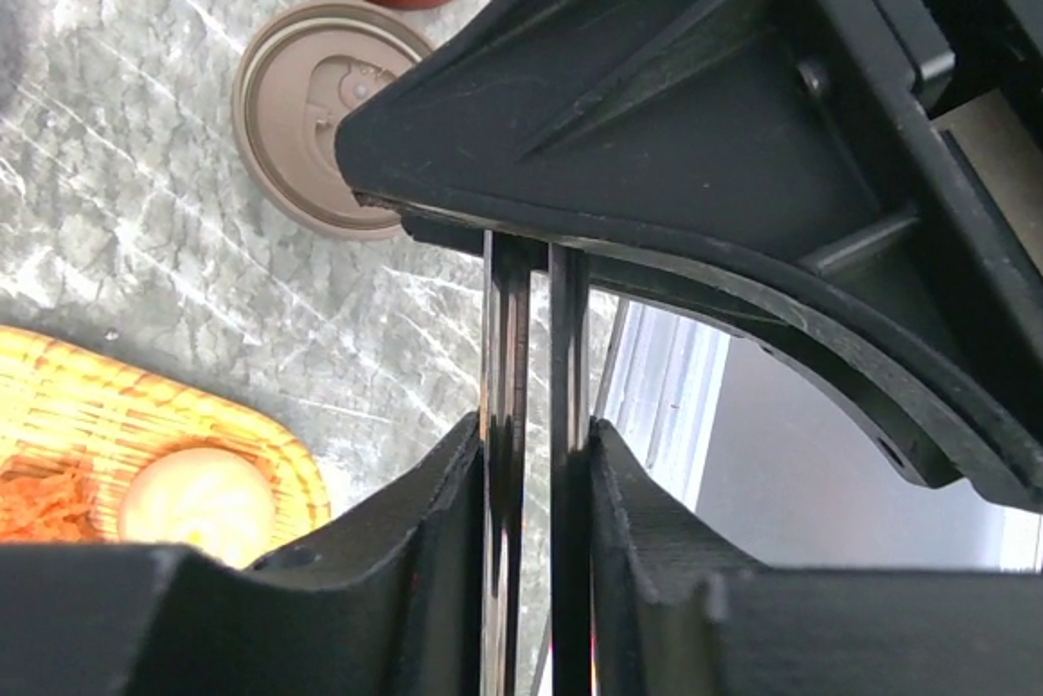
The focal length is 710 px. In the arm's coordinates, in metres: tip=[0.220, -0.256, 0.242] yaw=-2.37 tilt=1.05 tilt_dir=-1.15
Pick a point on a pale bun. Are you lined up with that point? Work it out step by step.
Pale bun: at (195, 502)
Where the gripper would land if it went straight down: (316, 408)
Gap right in the picture ~ -0.055 m
Gap up in the picture ~ -0.037 m
Picture right, in the arm's axes = (cos(yaw), sin(yaw)) = (cos(-2.37), sin(-2.37)) = (-0.717, -0.697)
Picture up, in the arm's axes = (-sin(yaw), cos(yaw)) = (0.697, -0.717)
Move = gap right * picture right + gap up * picture up = -0.055 * (-0.717, -0.697) + (-0.037) * (0.697, -0.717) = (0.014, 0.065) m
Target = tip + move = (0.220, -0.256) + (0.014, 0.065) = (0.234, -0.191) m
Distance to move = sqrt(0.014**2 + 0.065**2) = 0.066 m
Lined up (within 0.02 m)? 0.066 >= 0.02, so no
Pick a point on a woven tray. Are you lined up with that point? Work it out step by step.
Woven tray: at (105, 407)
Where the gripper would land if it went straight down: (316, 408)
Gap right in the picture ~ -0.089 m
Gap up in the picture ~ 0.000 m
Picture right, in the arm's axes = (cos(yaw), sin(yaw)) = (cos(-2.37), sin(-2.37)) = (-0.717, -0.697)
Picture up, in the arm's axes = (-sin(yaw), cos(yaw)) = (0.697, -0.717)
Move = gap right * picture right + gap up * picture up = -0.089 * (-0.717, -0.697) + 0.000 * (0.697, -0.717) = (0.064, 0.062) m
Target = tip + move = (0.220, -0.256) + (0.064, 0.062) = (0.284, -0.194) m
Distance to move = sqrt(0.064**2 + 0.062**2) = 0.089 m
Lined up (within 0.02 m)? 0.089 >= 0.02, so no
